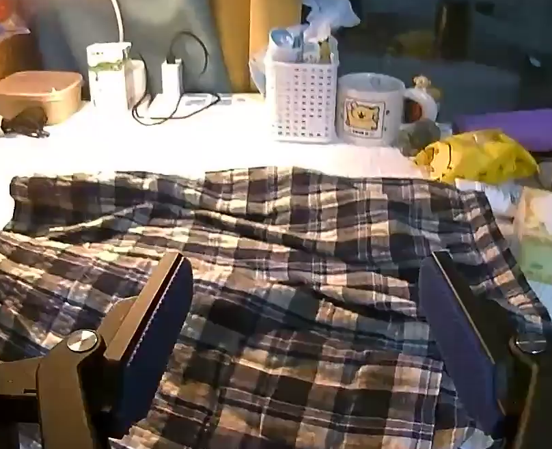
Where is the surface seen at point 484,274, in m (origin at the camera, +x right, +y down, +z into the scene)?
(0.168, 0.047, 0.316)

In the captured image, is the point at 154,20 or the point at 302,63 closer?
the point at 302,63

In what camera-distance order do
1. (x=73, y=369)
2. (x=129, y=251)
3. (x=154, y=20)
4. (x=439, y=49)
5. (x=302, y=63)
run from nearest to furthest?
(x=73, y=369)
(x=129, y=251)
(x=302, y=63)
(x=154, y=20)
(x=439, y=49)

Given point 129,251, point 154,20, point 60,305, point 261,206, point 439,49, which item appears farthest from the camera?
point 439,49

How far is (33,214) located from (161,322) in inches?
15.67

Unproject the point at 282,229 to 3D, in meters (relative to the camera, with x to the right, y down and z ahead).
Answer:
(0.006, 0.005, 0.404)

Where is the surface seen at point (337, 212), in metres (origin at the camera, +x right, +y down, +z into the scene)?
(0.057, -0.010, 0.389)

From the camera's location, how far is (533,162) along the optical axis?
42.0 cm

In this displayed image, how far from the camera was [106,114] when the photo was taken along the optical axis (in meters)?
0.629

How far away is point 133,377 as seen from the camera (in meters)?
0.076

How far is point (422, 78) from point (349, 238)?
0.307 m

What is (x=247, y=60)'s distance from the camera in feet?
2.065

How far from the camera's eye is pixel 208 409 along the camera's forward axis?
0.768 ft

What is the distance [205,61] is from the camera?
0.621 m

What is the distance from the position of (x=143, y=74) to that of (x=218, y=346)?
21.35 inches

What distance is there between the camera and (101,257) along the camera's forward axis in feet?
1.031

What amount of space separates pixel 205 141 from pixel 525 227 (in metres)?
0.423

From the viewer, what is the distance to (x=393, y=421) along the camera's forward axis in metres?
0.217

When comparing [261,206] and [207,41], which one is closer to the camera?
[261,206]

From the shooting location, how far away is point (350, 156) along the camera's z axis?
0.546 metres

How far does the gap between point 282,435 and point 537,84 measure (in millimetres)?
883

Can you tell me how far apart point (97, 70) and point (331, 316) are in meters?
0.535

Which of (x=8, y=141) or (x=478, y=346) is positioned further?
(x=8, y=141)
